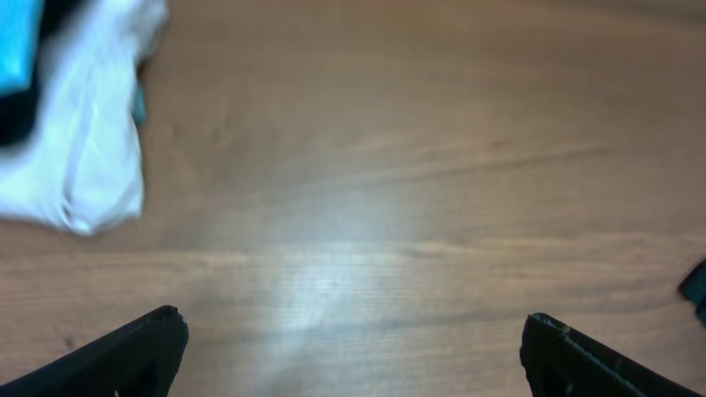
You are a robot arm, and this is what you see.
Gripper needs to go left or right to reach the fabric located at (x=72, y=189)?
Left
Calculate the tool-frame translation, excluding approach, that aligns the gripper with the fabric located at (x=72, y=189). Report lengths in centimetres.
Left: 21.8 centimetres / down: 4.1 centimetres
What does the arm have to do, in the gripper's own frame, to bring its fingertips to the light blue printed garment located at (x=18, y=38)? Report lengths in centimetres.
Left: 21.0 centimetres / up: 6.5 centimetres / forward: 17.3 centimetres
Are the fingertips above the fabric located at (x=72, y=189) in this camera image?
No
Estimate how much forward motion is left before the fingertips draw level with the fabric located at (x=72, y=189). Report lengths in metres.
0.178 metres
